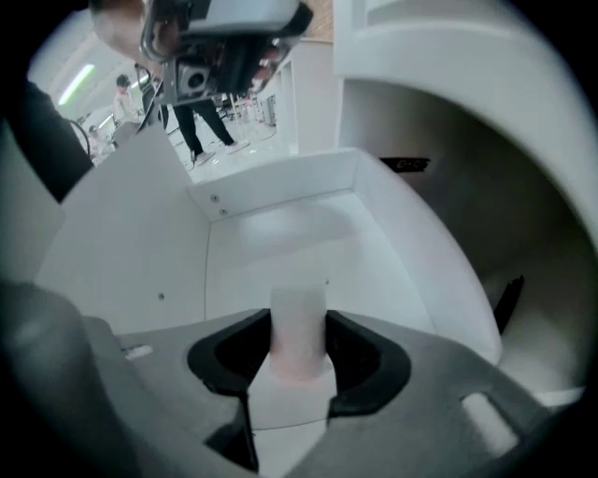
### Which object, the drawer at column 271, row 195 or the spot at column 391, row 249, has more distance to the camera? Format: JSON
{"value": "drawer at column 271, row 195"}

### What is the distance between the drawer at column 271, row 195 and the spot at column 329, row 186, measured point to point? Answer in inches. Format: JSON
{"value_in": 3.9}

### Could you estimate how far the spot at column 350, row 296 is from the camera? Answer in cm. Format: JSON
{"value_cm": 17.2}

